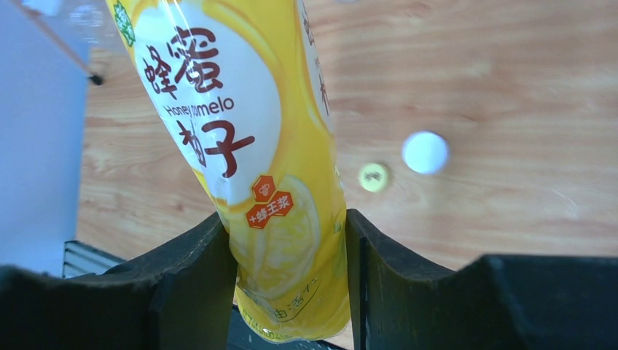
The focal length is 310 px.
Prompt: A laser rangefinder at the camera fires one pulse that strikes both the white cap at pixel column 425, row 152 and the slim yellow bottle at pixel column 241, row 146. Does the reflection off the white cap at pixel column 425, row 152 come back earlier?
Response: no

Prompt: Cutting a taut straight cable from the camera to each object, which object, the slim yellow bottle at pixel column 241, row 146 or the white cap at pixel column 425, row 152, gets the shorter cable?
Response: the slim yellow bottle

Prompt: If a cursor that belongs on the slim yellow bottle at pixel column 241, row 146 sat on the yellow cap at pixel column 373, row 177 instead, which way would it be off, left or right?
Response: right

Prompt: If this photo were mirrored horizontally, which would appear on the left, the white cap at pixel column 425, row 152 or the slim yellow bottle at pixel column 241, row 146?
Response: the white cap

